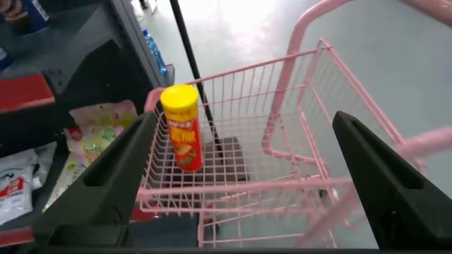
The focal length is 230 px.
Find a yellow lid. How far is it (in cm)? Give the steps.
Pixel: (179, 95)
Opposite edges: (160, 98), (197, 95)
Size in the image = sqrt((197 - 160)^2 + (98 - 95)^2) = 37 px
True size ≈ 6.8 cm
Distance = focal length * true size / size in the image = 230 * 6.8 / 37 = 42.3 cm
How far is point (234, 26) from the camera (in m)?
2.462
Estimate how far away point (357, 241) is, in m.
0.915
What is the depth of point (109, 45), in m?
0.586
